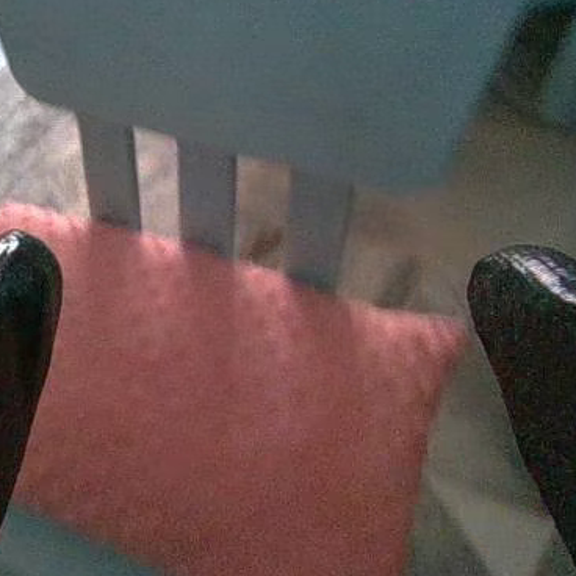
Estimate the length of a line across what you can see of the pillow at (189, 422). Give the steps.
True size ≈ 22.0 cm
Endpoints: (148, 565), (236, 263)
Size in pixels = √((236 − 148)² + (565 − 263)²) = 315 px
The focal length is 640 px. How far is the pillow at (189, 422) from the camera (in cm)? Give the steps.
Distance = focal length × true size / size in pixels = 640 × 22.0 / 315 = 44.7 cm
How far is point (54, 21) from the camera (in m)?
0.456
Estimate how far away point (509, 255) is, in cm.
9.3
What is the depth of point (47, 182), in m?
1.111
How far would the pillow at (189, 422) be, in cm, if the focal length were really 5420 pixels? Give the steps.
Distance = focal length × true size / size in pixels = 5420 × 22.0 / 315 = 378.5 cm
